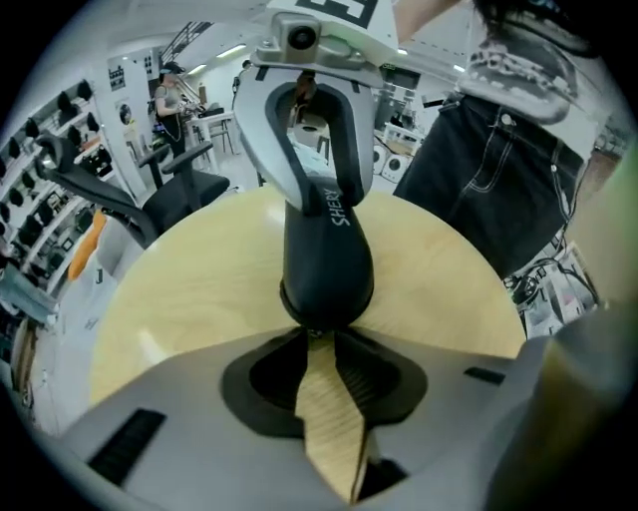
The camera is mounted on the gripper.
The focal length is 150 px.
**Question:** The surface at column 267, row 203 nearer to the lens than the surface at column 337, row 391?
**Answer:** no

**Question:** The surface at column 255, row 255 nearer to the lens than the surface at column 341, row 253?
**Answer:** no

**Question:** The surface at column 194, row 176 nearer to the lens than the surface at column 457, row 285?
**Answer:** no

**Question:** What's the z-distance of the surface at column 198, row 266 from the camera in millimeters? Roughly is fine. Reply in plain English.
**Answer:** The camera's distance to the surface at column 198, row 266 comes out to 128mm.

